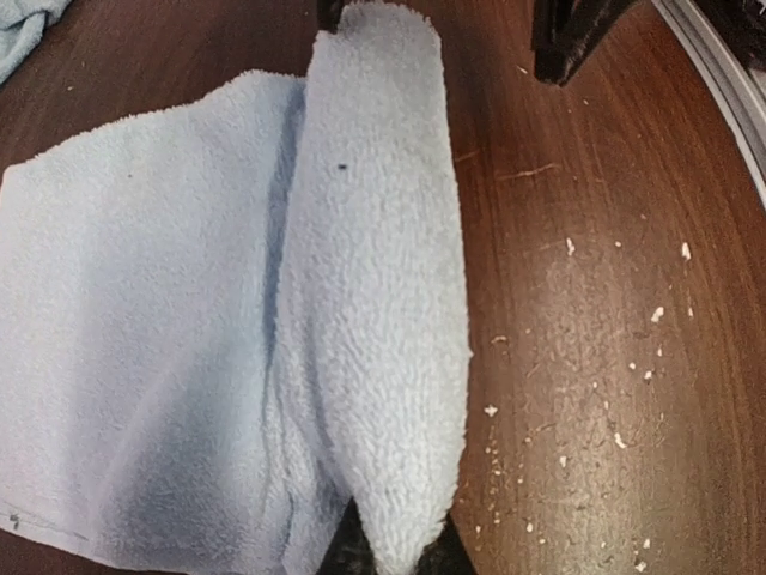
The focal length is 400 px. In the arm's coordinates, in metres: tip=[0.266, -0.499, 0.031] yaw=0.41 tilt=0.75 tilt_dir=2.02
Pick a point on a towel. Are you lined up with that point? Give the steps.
Towel: pixel (235, 353)
Going straight down, the gripper lands at: (397, 508)
Gap right in the picture: about -0.049 m
Gap up in the picture: about 0.041 m
Picture right, in the arm's axes = (cos(yaw), sin(yaw)) = (cos(0.41), sin(0.41)) = (0.917, 0.399)
Picture up, in the arm's axes = (-sin(yaw), cos(yaw)) = (-0.399, 0.917)
Move = gap right * picture right + gap up * picture up = -0.049 * (0.917, 0.399) + 0.041 * (-0.399, 0.917) = (-0.061, 0.018) m
Target = tip + move = (0.266, -0.499) + (-0.061, 0.018) = (0.205, -0.481) m
Length of the move = sqrt((-0.061)^2 + 0.018^2) = 0.064 m
Lined up (within 0.02 m)? 0.064 >= 0.02, so no
